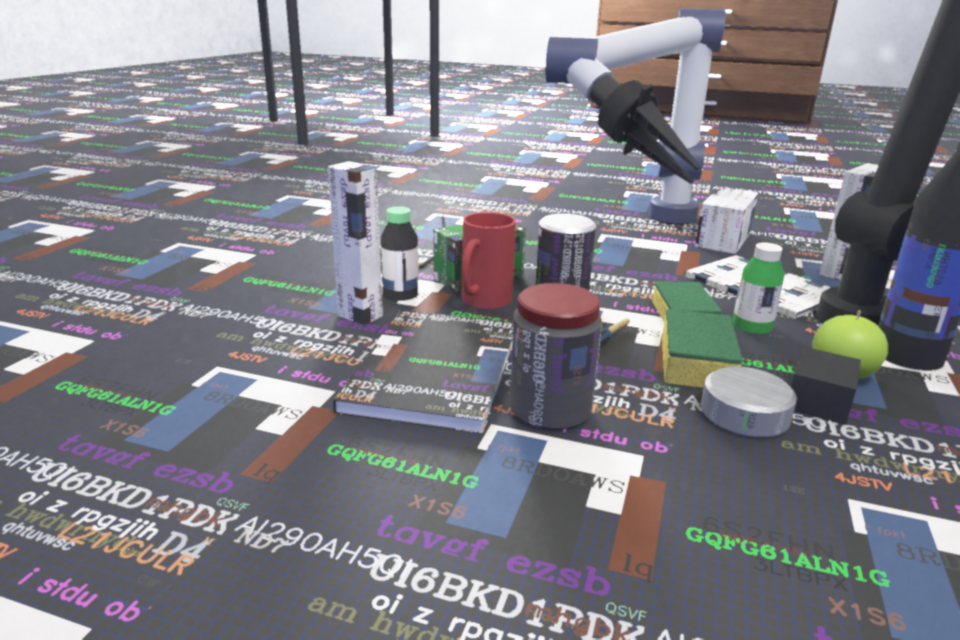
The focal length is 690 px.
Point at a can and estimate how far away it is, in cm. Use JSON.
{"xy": [565, 250], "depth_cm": 88.8}
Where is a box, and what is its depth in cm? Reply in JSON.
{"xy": [726, 220], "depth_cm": 112.7}
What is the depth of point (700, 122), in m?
1.230
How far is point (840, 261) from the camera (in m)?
1.034
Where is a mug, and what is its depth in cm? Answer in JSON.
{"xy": [488, 259], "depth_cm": 89.2}
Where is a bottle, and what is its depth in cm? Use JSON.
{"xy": [399, 256], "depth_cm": 90.7}
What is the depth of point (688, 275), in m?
1.038
